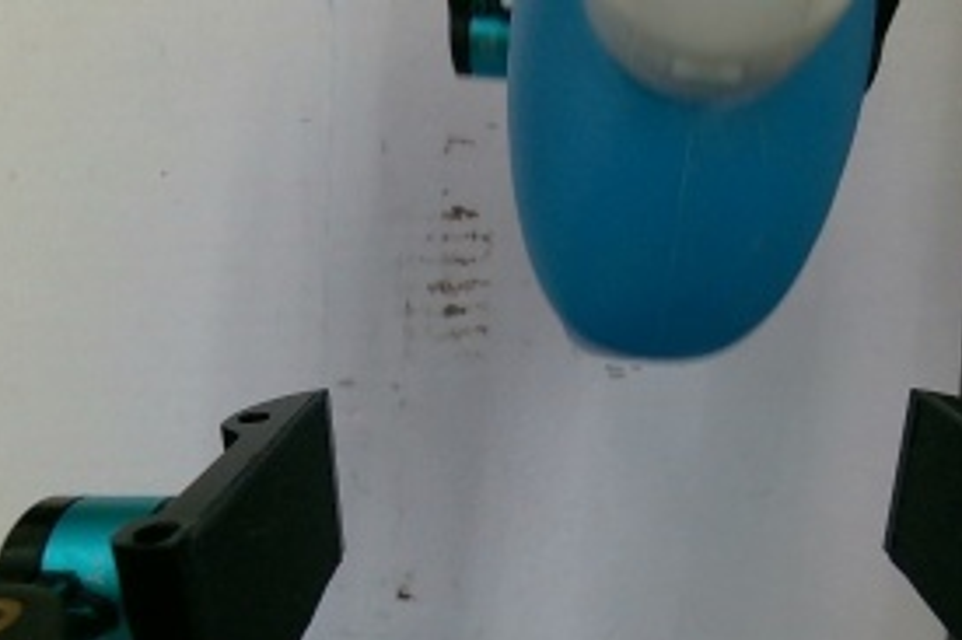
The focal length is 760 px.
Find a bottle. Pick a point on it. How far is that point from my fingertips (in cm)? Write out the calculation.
Where the fingertips would meet: at (614, 470), depth ≈ 11.4 cm
Bottle: at (683, 173), depth ≈ 10.2 cm
Forward = object depth − fingertip depth = 10.2 − 11.4 = -1.2 cm
Right of the fingertips ≈ 0.8 cm
Down from the fingertips ≈ -4.1 cm
Total distance = √(forward² + right² + down²) = √((-1.2)² + 0.8² + (-4.1)²) = 4.3 cm
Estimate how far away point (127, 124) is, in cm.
35.5
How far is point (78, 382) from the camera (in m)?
0.357
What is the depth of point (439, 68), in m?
0.354
